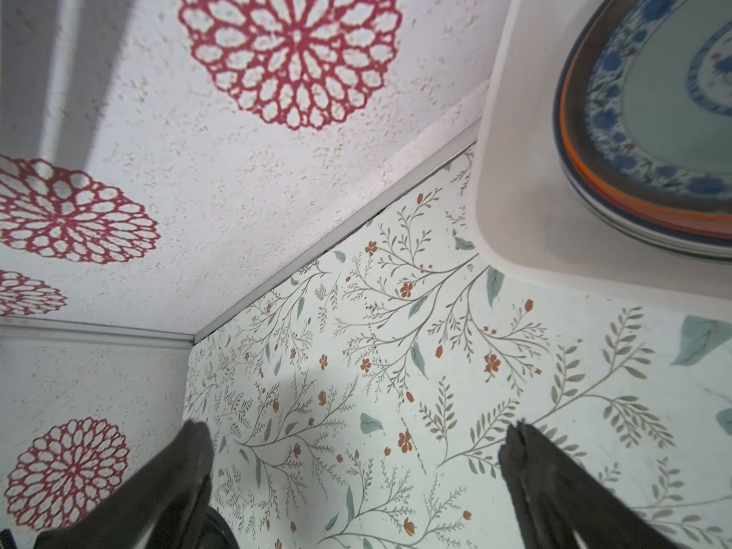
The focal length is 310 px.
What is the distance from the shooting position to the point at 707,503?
158 mm

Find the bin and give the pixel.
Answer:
(512, 190)

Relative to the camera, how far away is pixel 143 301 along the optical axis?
23.62 inches

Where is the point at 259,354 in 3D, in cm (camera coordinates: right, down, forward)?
(-17.5, 12.3, 50.6)

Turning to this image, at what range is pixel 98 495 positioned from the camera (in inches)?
23.78

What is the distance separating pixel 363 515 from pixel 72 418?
2.174 ft

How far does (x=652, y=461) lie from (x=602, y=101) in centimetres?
19.5

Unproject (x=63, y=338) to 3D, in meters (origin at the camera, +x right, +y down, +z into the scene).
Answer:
(-0.626, 0.123, 0.632)

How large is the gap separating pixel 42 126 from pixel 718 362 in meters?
0.53

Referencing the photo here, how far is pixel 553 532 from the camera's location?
0.265ft

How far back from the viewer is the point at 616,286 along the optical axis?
144 millimetres

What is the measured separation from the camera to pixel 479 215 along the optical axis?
20.1 cm

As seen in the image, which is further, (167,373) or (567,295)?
(167,373)

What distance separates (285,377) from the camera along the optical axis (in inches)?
17.33

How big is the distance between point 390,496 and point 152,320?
0.64 m

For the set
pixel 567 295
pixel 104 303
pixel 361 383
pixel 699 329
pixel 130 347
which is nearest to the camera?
pixel 699 329

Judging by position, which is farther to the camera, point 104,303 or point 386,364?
point 104,303

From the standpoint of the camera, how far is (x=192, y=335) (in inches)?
31.27
